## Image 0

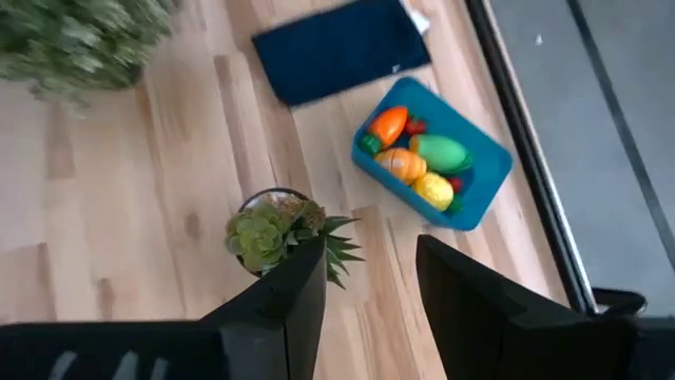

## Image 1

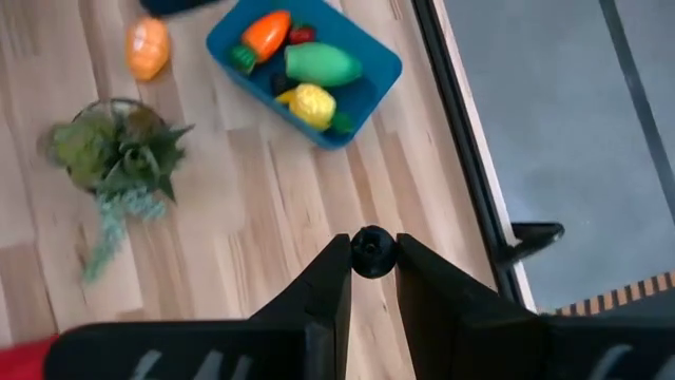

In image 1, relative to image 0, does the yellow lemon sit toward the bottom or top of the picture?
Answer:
top
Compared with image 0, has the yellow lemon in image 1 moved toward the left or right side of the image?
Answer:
left
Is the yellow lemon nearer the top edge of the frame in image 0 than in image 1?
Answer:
no
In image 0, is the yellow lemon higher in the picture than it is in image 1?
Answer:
no
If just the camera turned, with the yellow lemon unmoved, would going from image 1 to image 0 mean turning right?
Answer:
no
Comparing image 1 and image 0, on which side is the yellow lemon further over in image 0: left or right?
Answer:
right
